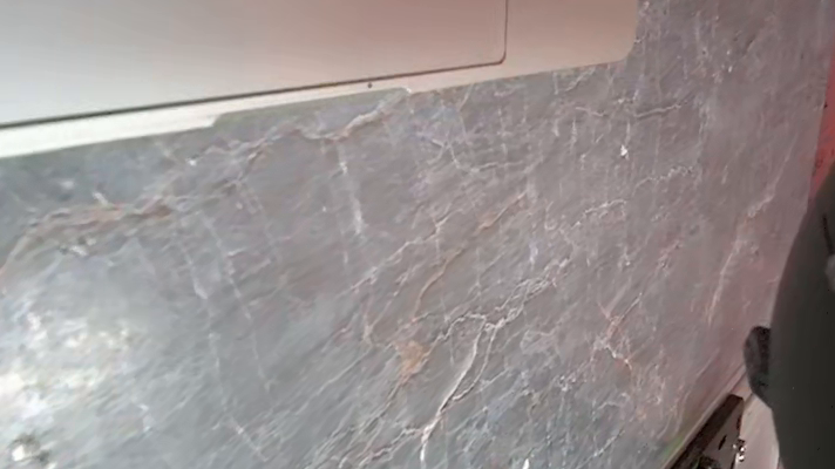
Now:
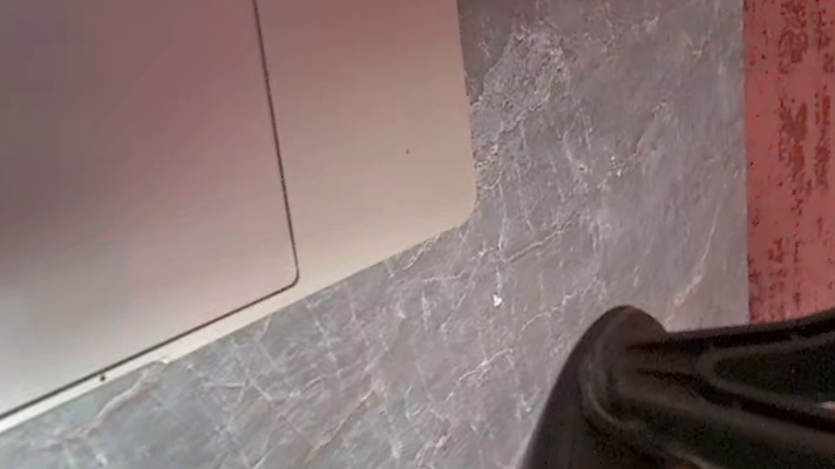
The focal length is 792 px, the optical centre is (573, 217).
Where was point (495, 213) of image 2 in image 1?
[636, 67]
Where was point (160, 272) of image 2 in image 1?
[417, 8]
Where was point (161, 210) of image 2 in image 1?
out of view
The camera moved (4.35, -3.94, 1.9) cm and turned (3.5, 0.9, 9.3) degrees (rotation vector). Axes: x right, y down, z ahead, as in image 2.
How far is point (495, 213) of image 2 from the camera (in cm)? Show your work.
Same point in image 1: (636, 67)
Lens distortion: small, but non-square pixels can throw off triangulation
Estimated depth ≈ 30.9 cm
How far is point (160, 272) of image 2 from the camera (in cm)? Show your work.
Same point in image 1: (417, 8)
Lens distortion: small, but non-square pixels can throw off triangulation
Estimated depth ≈ 17.2 cm
